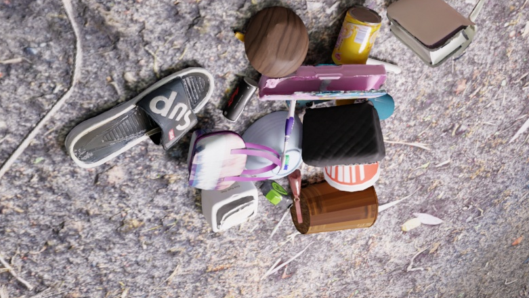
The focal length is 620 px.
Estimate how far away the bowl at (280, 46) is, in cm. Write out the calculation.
Edge pixels: (276, 6), (276, 78)
Physical span ≈ 12.0 cm
Span in the image = 78 − 6 = 72 px
Distance from the camera = focal length × physical span / span in the image = 620 × 12.0 / 72 = 103.3 cm
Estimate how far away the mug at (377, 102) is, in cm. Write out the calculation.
Edge pixels: (337, 104), (390, 95)
Physical span ≈ 11.2 cm
Span in the image = √((390 − 337)² + (104 − 95)²) = 54 px
Distance from the camera = focal length × physical span / span in the image = 620 × 11.2 / 54 = 128.6 cm
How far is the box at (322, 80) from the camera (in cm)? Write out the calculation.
Edge pixels: (258, 85), (384, 82)
Physical span ≈ 23.0 cm
Span in the image = √((384 − 258)² + (85 − 82)²) = 126 px
Distance from the camera = focal length × physical span / span in the image = 620 × 23.0 / 126 = 113.2 cm
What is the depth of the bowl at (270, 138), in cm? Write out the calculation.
Edge pixels: (272, 112), (272, 179)
Physical span ≈ 13.3 cm
Span in the image = 179 − 112 = 67 px
Distance from the camera = focal length × physical span / span in the image = 620 × 13.3 / 67 = 123.1 cm
